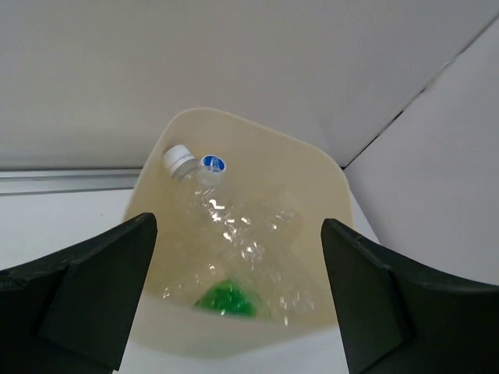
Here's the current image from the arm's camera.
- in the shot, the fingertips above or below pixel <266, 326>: above
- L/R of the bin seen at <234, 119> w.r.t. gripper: left
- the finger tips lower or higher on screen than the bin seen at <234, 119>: lower
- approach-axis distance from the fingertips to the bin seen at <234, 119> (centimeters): 18.5
